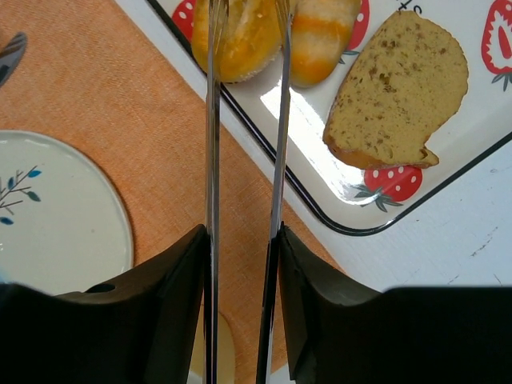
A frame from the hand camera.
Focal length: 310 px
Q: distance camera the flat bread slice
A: 237 mm
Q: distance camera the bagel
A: 210 mm
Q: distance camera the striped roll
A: 230 mm
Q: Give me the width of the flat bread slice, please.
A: 86 mm
